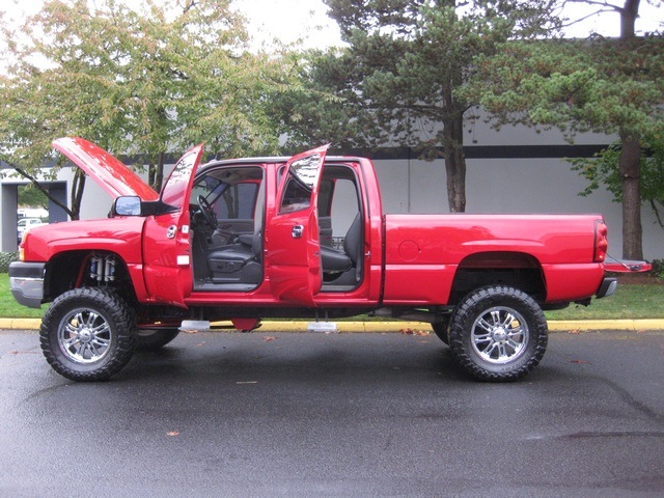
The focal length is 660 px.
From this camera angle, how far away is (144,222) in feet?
20.1

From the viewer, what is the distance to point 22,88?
41.0 feet

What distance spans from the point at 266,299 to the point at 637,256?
10.5 m

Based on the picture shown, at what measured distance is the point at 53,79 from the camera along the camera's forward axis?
12.0 m

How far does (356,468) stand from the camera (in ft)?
13.6

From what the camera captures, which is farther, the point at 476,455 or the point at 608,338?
the point at 608,338

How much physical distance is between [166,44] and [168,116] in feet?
5.59

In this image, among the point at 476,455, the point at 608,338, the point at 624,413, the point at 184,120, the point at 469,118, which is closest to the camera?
the point at 476,455

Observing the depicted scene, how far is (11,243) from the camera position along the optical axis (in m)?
20.6

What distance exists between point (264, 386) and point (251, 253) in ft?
4.50

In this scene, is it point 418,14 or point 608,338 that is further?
point 418,14

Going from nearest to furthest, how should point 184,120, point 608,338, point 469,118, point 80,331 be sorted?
point 80,331, point 608,338, point 184,120, point 469,118

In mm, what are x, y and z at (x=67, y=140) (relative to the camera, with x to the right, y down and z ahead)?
(-2555, -1049, 6371)

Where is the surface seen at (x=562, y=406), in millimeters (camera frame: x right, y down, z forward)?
(1916, 1305, 5465)

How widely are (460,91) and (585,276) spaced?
266 inches

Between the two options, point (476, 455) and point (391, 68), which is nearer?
point (476, 455)

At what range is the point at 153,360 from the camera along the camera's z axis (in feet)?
23.9

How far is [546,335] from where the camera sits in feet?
20.1

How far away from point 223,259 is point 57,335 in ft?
5.58

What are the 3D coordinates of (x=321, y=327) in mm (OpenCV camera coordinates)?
(-103, 742, 6238)

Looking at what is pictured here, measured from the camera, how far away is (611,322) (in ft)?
29.4

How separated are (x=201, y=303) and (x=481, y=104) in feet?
23.5

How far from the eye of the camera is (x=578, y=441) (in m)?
4.62
